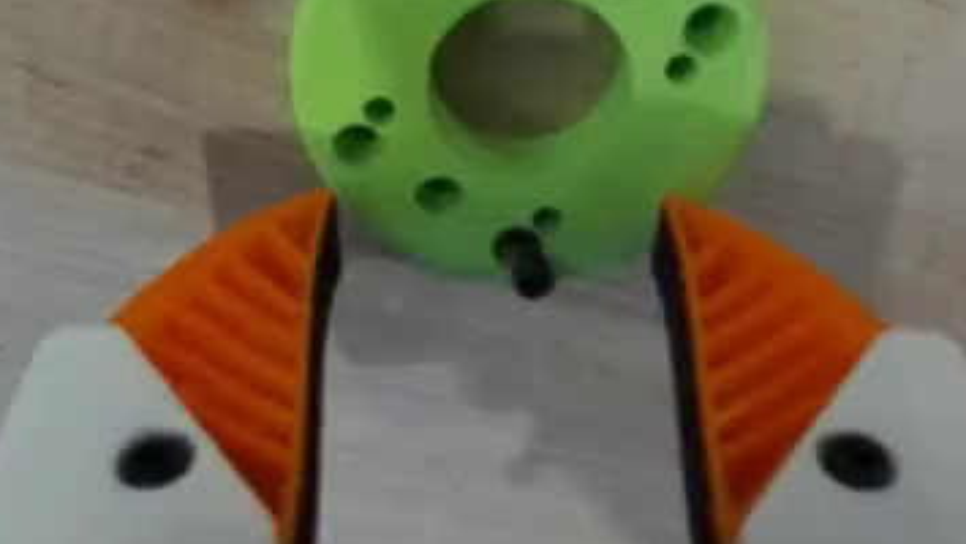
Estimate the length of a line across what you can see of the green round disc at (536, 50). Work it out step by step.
True size ≈ 8.7 cm
Edges: (292, 50), (763, 50)
Size in pixels = 763 − 292 = 471 px
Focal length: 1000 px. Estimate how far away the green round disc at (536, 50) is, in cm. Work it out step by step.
Distance from the camera = focal length × true size / size in pixels = 1000 × 8.7 / 471 = 18.5 cm
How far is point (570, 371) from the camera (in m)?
0.244
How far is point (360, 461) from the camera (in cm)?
25.7
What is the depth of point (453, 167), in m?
0.196
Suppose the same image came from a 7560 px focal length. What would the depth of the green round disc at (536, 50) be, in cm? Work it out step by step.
Distance from the camera = focal length × true size / size in pixels = 7560 × 8.7 / 471 = 139.6 cm
